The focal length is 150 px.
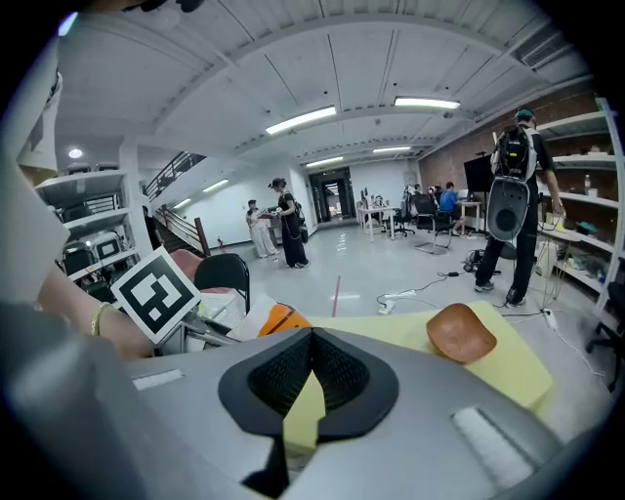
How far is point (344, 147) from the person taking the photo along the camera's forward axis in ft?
13.187

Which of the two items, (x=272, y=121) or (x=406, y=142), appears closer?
(x=272, y=121)

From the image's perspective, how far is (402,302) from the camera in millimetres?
1203

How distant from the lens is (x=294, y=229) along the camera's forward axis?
247.9 centimetres

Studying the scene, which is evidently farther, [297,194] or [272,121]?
[297,194]

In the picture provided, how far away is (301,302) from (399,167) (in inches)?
222.39

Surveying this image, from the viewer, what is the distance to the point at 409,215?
3.078 meters

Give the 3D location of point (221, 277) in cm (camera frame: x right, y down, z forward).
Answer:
(-49.9, 12.5, 72.0)

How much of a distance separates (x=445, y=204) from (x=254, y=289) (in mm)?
4113

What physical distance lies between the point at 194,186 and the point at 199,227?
1.862 metres

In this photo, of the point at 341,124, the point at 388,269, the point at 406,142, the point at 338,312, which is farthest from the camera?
the point at 406,142

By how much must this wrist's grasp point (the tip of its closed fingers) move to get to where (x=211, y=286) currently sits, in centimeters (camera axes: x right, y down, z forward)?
(-57.5, 12.9, 63.1)

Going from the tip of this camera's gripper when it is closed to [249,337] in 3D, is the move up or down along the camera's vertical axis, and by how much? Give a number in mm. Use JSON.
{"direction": "down", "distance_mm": 43}

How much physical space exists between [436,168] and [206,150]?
21.046 ft

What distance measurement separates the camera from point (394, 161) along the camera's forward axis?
14.436 feet

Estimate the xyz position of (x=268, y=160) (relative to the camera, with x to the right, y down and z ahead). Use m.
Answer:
(-1.381, -2.870, 3.956)

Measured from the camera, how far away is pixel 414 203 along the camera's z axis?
2129mm

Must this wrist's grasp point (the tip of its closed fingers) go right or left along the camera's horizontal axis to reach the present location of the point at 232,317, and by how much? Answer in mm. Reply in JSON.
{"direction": "left", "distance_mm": 348}

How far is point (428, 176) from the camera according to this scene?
13.517 ft

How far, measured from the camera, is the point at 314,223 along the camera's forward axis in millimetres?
5520

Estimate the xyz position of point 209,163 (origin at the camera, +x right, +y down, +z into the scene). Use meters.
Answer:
(-2.945, -2.588, 3.287)

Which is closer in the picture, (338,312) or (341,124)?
(338,312)

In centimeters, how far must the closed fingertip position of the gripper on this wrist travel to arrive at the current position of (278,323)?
8.0

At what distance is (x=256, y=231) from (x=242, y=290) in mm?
3052

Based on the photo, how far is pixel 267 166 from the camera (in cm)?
401.1

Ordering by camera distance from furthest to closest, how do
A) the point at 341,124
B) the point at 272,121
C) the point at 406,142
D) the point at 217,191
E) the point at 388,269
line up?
the point at 217,191
the point at 406,142
the point at 341,124
the point at 272,121
the point at 388,269

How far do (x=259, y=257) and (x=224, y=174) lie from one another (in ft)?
10.535
